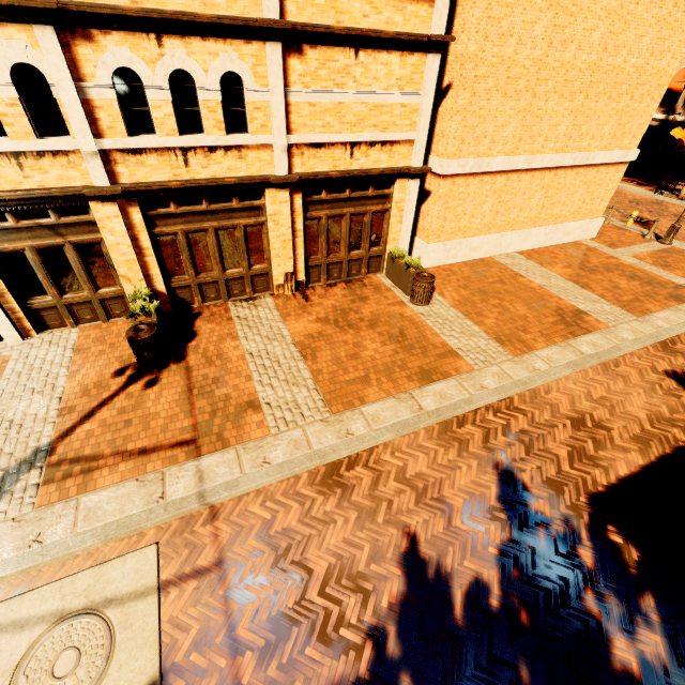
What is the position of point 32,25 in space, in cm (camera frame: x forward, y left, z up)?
(562, 509, 521)

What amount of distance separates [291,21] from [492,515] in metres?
9.88

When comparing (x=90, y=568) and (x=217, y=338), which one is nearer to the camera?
(x=90, y=568)

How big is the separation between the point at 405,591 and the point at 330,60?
10.3 meters

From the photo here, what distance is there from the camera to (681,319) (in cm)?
1038

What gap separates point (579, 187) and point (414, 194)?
7857 mm

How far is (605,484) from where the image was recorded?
6203 mm

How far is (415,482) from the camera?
20.0ft

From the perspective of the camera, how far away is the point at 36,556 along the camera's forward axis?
4832mm

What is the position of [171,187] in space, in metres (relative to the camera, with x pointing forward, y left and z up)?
(7.73, 3.85, 3.49)

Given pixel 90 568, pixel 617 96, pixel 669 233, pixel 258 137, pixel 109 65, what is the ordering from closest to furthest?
pixel 90 568 → pixel 109 65 → pixel 258 137 → pixel 617 96 → pixel 669 233

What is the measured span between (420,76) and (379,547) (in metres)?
10.5

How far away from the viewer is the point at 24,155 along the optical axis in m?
6.60

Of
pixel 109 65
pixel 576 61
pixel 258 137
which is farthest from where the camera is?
pixel 576 61

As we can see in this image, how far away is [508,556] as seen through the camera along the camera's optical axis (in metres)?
5.21

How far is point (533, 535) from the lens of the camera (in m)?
5.46

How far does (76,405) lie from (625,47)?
17899mm

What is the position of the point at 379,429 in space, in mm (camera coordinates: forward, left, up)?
(6758, -729, -1721)

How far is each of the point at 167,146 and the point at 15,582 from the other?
26.2 ft

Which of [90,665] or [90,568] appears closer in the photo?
[90,665]

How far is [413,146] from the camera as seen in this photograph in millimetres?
9625

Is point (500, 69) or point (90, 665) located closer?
point (90, 665)

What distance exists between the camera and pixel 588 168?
13.0 m
